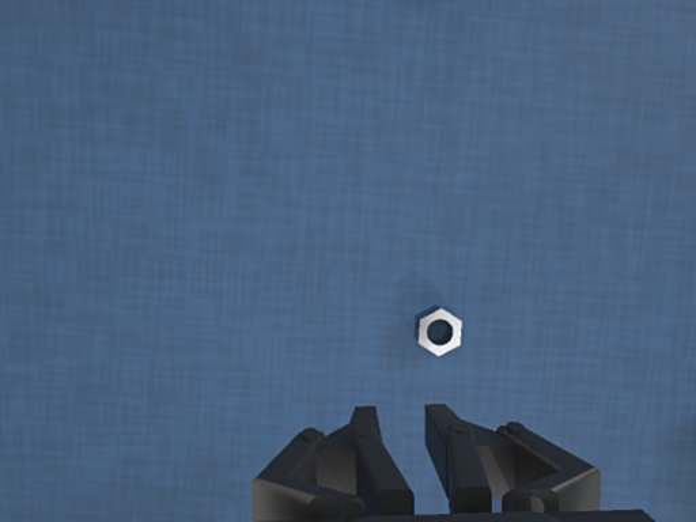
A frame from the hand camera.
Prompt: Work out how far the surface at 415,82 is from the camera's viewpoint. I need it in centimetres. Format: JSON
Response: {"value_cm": 16}

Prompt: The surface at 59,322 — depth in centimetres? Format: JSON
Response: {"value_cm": 16}

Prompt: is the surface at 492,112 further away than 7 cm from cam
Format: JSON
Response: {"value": true}

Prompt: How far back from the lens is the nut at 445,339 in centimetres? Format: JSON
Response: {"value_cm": 16}

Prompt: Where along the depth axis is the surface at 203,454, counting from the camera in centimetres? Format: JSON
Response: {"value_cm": 17}

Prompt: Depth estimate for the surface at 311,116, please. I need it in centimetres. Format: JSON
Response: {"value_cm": 16}

